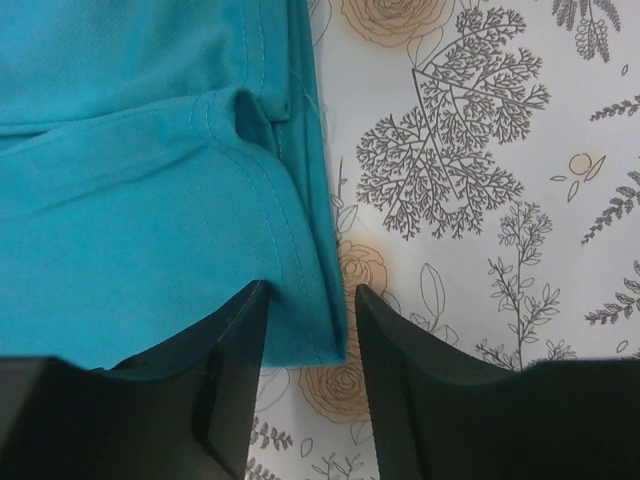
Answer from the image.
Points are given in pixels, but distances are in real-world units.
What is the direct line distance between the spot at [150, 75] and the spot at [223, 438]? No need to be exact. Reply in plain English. Straight-line distance, the spot at [150, 75] to the spot at [223, 438]: 5 inches.
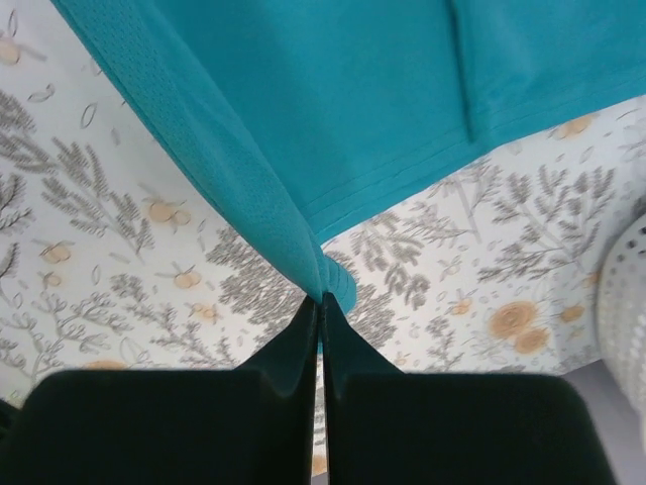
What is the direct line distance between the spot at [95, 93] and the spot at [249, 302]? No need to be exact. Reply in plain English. Straight-line distance, the spot at [95, 93] to the spot at [249, 302]: 6 inches.
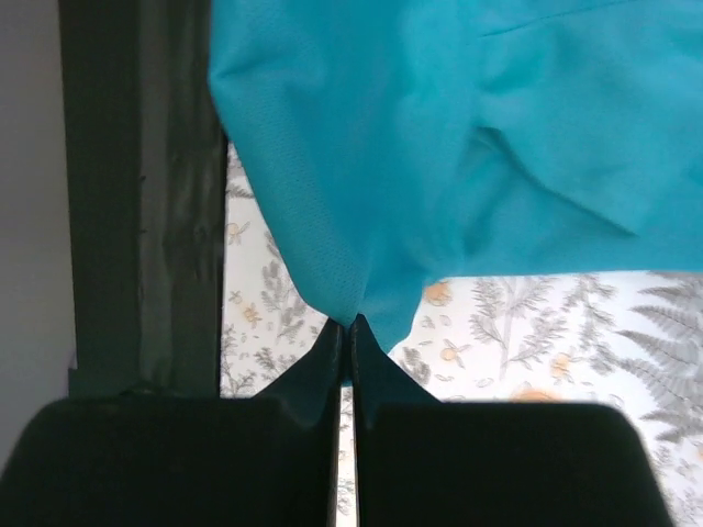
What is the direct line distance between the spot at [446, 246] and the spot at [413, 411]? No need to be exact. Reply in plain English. Straight-line distance, the spot at [446, 246] to the spot at [413, 411]: 10 inches.
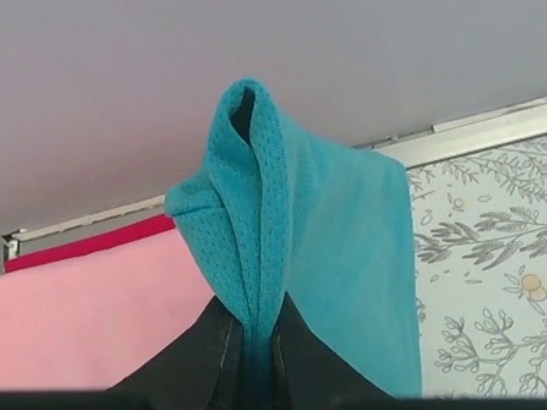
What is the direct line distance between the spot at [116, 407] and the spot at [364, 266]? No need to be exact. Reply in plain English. Straight-line distance, the spot at [116, 407] to the spot at [364, 266]: 6 inches.
